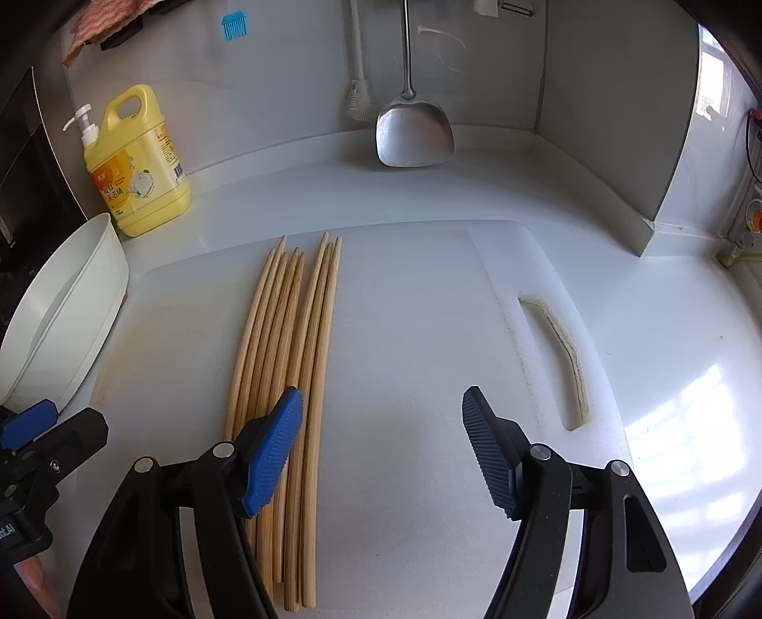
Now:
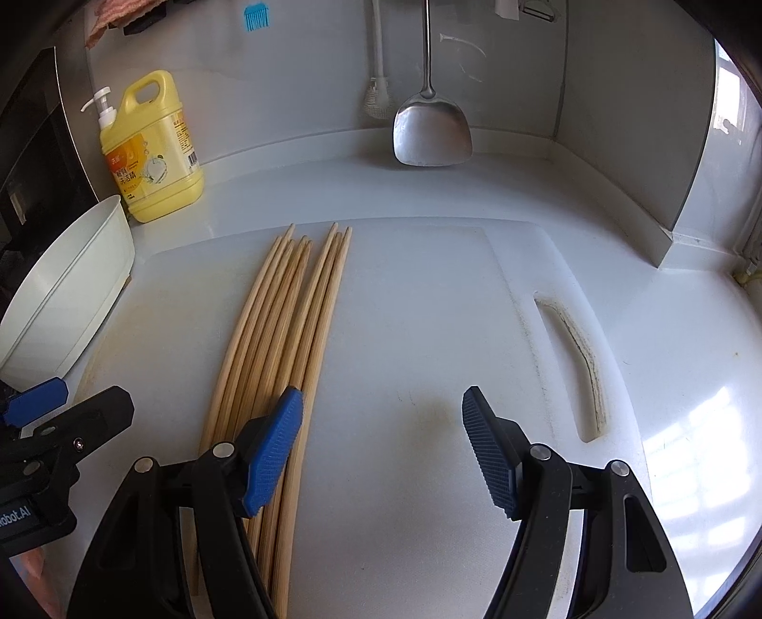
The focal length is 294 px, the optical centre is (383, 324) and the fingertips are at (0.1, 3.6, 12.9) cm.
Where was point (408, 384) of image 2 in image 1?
[406, 387]
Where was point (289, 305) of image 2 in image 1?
[290, 317]
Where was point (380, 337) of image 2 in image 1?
[378, 344]
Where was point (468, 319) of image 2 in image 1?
[457, 322]
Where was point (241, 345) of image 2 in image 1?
[248, 359]
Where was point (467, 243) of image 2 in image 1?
[453, 247]
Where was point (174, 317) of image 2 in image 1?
[178, 334]
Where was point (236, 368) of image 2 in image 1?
[245, 381]
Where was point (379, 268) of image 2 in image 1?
[372, 277]
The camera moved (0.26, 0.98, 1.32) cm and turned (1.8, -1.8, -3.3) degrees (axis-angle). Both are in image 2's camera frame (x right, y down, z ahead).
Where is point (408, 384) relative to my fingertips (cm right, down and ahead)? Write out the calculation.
Same point in image 1: (406, 387)
Lens distortion: small
Without the rotation = (406, 387) rotated by (-1.8, 1.8, 3.3) degrees = (412, 398)
Shift in y = 398 - 384 = 14 px
Pixels from centre = 398 - 324 = 74 px
Depth = (focal length * move down - pixels from centre * move ahead) / shift = (294 * 0.98 - 74 * 1.32) / 14 = (288.12 - 97.68) / 14 = 190.44 / 14 = 13.6 cm
Right of the camera = (x - centre x) * depth / focal length = (408 - 383) * 13.6 / 294 = 1.2 cm
Down from the camera = (y - centre y) * depth / focal length = (384 - 324) * 13.6 / 294 = 2.8 cm
From the fingertips = (right, down, depth) - fingertips = (1.2, 2.8, 13.6) - (0.1, 3.6, 12.9) = (1.1, -0.8, 0.7) cm
Between the fingers? maybe
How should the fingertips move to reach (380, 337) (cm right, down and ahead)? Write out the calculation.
Same point in image 1: (378, 344)
Lens distortion: small
Without the rotation = (378, 344) rotated by (-1.8, 1.8, 3.3) degrees = (386, 353)
Shift in y = 353 - 337 = 16 px
Pixels from centre = 353 - 324 = 29 px
Depth = (focal length * move down - pixels from centre * move ahead) / shift = (294 * 0.98 - 29 * 1.32) / 16 = (288.12 - 38.28) / 16 = 249.84 / 16 = 15.6 cm
Right of the camera = (x - centre x) * depth / focal length = (380 - 383) * 15.6 / 294 = -0.2 cm
Down from the camera = (y - centre y) * depth / focal length = (337 - 324) * 15.6 / 294 = 0.7 cm
From the fingertips = (right, down, depth) - fingertips = (-0.2, 0.7, 15.6) - (0.1, 3.6, 12.9) = (-0.3, -2.9, 2.7) cm
Between the fingers? no
